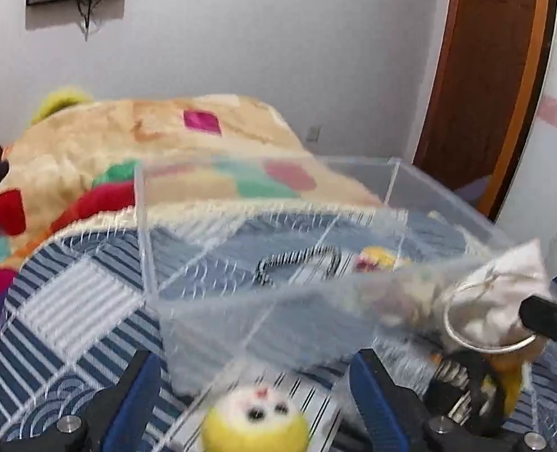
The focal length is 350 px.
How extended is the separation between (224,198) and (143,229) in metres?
0.190

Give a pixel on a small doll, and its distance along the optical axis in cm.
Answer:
(256,433), 11.9 cm

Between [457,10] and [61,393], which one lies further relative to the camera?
[457,10]

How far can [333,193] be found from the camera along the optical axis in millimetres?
365

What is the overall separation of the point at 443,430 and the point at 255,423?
0.270 feet

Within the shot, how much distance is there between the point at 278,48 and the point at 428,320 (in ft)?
5.349

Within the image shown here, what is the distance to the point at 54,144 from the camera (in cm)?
58.5

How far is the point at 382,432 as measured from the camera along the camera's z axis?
0.076 metres

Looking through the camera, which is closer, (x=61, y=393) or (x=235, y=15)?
(x=61, y=393)

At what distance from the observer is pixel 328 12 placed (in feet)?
5.064

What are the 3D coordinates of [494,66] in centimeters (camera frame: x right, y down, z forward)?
(125.9, -97.1, 158.0)

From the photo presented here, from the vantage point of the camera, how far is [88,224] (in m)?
0.298

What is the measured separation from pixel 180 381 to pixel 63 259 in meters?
0.162

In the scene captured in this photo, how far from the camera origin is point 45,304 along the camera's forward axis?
19.8cm

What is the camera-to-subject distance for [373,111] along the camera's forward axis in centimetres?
205.2

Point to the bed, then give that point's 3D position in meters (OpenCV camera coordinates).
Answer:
[75, 297], at (-0.142, 0.047, 0.209)

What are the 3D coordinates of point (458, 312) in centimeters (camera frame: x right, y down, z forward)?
(11.2, 5.0, 18.9)

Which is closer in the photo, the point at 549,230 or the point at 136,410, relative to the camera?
the point at 136,410

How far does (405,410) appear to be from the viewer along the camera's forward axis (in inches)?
2.99
